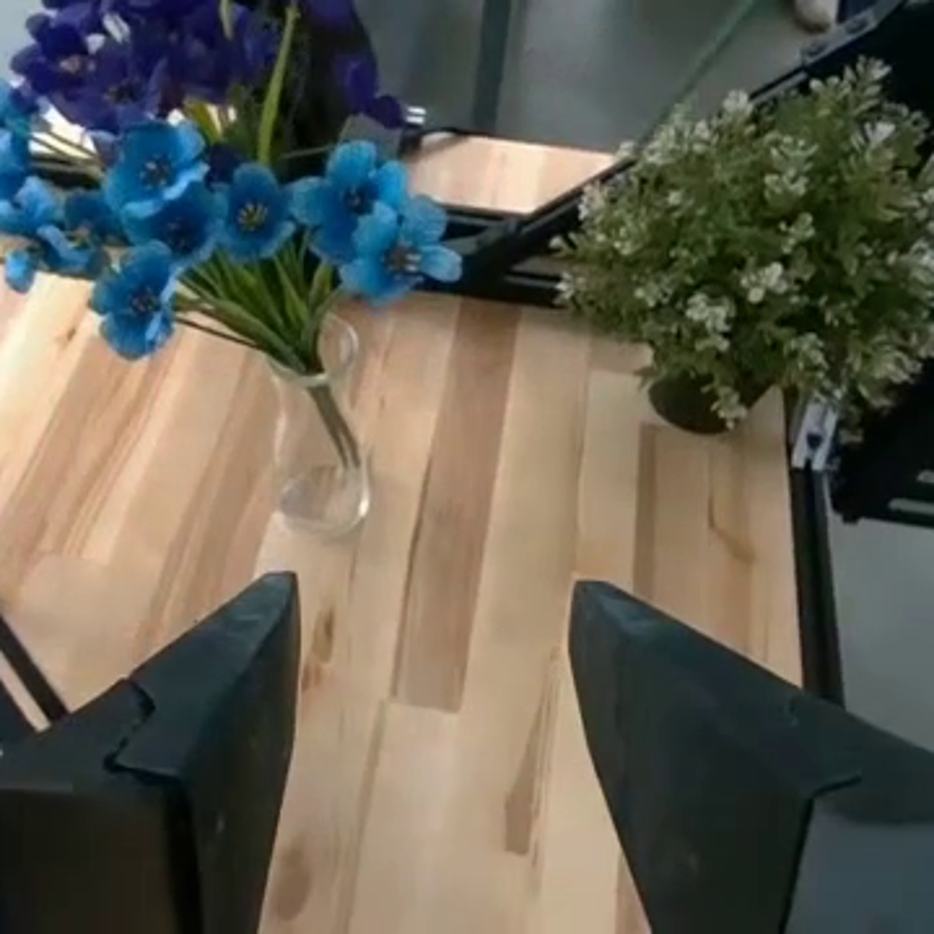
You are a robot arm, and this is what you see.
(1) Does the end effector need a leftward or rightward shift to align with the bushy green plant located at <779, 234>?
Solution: right
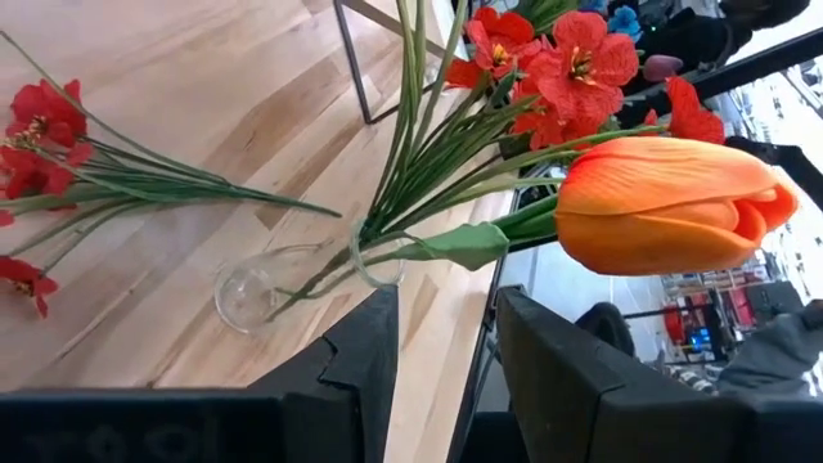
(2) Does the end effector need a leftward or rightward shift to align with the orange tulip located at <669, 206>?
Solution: right
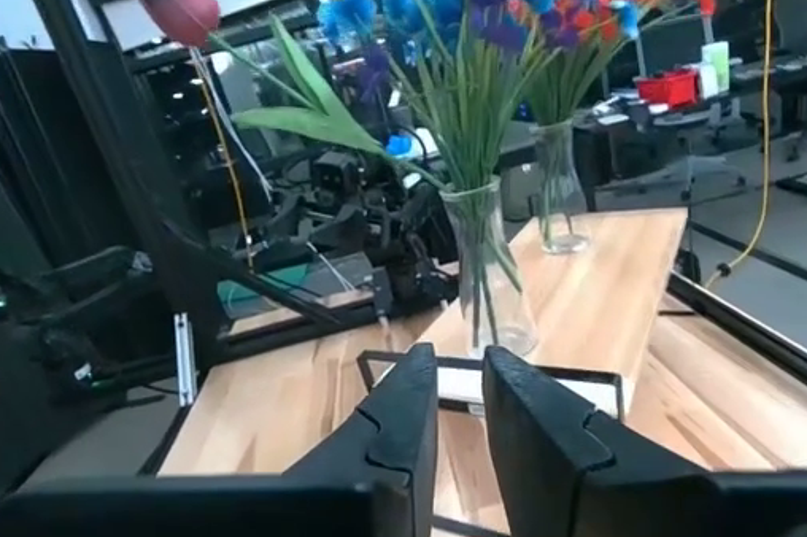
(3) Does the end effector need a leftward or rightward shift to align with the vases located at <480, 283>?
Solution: right
